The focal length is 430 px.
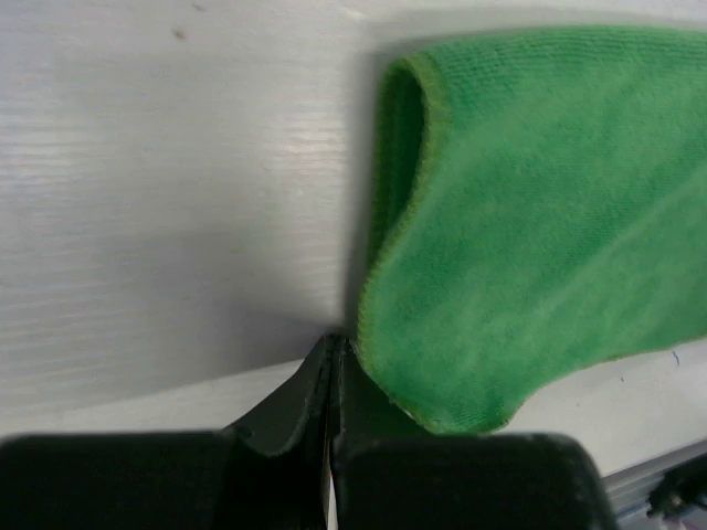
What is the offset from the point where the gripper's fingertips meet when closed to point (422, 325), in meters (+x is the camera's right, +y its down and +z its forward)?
(0.030, -0.004, 0.005)

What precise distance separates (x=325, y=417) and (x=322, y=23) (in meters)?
0.09

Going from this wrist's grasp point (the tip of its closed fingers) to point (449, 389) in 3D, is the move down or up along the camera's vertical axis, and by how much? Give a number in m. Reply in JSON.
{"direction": "down", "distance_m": 0.025}

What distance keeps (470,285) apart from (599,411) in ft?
0.59

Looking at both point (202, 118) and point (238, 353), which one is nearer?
point (202, 118)

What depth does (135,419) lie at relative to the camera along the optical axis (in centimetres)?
13.7

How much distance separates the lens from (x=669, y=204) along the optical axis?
171mm

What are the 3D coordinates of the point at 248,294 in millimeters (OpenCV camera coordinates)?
(-33, 8, 127)

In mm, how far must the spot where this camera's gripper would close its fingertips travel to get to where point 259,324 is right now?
28

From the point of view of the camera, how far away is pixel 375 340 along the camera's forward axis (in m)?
0.15

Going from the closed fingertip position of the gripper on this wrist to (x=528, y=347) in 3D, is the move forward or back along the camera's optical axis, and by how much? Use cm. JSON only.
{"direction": "forward", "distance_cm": 4.0}

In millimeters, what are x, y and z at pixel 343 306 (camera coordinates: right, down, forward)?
(-6, 13, 143)

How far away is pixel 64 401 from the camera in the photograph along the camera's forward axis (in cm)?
12.4

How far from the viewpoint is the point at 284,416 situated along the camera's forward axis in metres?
0.08

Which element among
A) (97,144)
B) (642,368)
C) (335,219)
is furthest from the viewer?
(642,368)

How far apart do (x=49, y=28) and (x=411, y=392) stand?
151 mm

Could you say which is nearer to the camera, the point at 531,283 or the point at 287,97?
the point at 287,97

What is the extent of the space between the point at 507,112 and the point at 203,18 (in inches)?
3.11

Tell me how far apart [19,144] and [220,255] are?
4.9 cm

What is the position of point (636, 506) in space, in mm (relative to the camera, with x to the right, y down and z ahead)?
(274, 236, 423)

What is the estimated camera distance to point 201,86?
3.71 inches

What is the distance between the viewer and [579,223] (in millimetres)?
156

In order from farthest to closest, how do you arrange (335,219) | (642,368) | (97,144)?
1. (642,368)
2. (335,219)
3. (97,144)

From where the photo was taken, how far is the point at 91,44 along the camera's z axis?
8.3 cm

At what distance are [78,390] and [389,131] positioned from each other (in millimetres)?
115

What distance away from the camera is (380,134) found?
114 mm

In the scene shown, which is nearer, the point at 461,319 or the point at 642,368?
the point at 461,319
